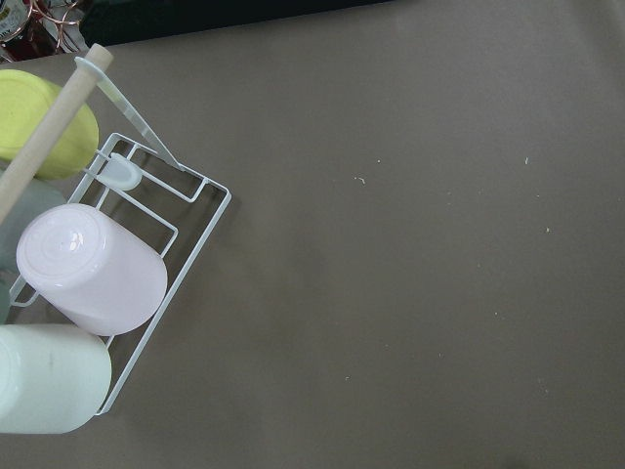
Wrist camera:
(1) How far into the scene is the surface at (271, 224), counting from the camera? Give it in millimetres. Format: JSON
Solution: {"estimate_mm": 435}
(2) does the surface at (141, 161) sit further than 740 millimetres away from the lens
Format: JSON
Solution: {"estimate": false}
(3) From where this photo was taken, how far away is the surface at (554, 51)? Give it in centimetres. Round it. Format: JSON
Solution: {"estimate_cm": 48}
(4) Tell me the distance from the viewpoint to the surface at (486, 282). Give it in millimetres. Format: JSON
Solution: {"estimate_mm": 425}
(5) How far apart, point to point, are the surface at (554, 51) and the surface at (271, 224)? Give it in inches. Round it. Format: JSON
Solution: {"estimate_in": 14}
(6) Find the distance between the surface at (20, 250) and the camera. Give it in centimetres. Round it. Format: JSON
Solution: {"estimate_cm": 26}
